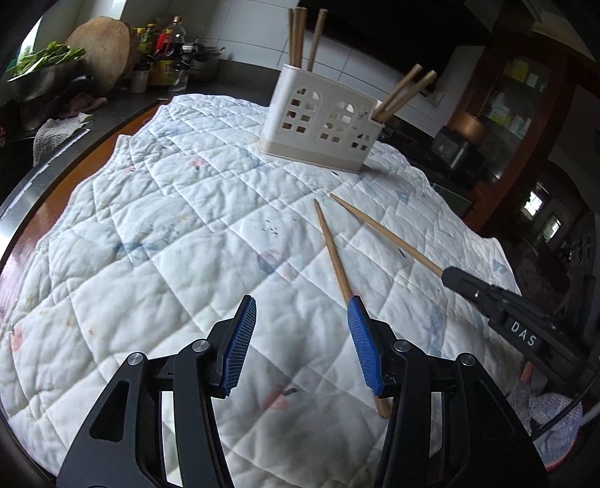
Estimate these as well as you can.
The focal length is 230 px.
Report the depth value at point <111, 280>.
The camera depth at point <111, 280> is 13 centimeters.
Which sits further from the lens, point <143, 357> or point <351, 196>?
Depth comparison of point <351, 196> and point <143, 357>: the farther is point <351, 196>.
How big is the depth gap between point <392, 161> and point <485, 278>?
Subtracting the depth of point <485, 278> from that of point <392, 161> gives 28 centimeters.
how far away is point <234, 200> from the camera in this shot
The camera is separated from point <234, 200> by 24 centimeters.
